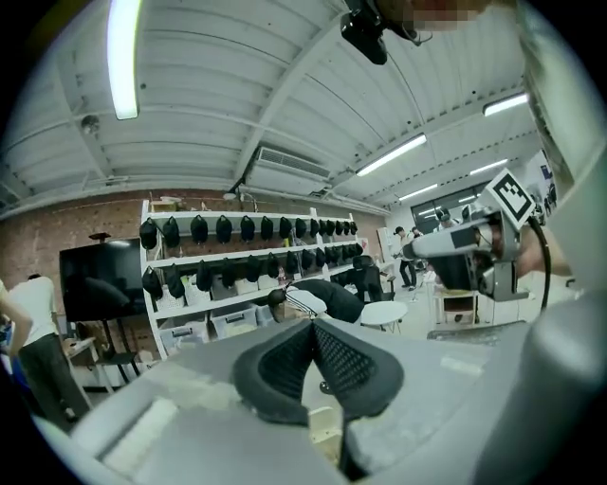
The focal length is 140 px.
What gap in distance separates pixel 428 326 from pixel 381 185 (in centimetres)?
338.5

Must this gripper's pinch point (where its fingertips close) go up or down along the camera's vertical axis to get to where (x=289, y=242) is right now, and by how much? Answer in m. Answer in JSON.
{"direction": "up", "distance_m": 0.147}

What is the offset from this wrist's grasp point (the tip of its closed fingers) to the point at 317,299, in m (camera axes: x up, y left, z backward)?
(-0.286, -0.050, -0.804)

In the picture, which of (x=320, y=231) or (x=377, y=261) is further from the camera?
(x=377, y=261)

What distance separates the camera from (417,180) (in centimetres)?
296.7

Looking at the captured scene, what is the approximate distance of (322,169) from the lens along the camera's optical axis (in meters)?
2.122

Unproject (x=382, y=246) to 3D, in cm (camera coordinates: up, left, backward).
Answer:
(6.6, -248.1, -446.8)

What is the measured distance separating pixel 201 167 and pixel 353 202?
3.167m

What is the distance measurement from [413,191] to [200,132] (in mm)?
5035

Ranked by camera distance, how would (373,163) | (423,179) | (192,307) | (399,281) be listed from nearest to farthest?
1. (192,307)
2. (373,163)
3. (423,179)
4. (399,281)

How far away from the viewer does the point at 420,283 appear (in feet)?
10.107

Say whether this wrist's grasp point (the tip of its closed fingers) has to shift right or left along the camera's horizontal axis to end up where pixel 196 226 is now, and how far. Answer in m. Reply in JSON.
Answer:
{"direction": "left", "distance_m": 0.964}

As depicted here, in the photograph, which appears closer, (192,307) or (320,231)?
(192,307)

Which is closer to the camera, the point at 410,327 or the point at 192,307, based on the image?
the point at 192,307

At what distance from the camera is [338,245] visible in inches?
87.52

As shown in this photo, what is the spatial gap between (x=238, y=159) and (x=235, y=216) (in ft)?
3.671

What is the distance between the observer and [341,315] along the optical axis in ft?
3.056

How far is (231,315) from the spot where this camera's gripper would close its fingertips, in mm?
1348

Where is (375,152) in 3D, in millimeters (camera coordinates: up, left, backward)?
(1672, -1146, -2054)

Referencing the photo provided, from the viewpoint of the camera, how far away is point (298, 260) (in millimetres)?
1799

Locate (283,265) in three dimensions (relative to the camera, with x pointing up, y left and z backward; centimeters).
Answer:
(-21.1, 31.2, -173.1)

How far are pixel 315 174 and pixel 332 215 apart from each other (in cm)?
130.8

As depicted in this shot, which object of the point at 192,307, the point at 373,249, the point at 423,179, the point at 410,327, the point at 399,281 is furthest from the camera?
the point at 373,249

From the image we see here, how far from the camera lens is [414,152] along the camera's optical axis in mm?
2026

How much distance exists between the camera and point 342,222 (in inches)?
93.46

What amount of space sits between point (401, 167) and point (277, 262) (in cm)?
327.2

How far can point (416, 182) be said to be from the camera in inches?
118.13
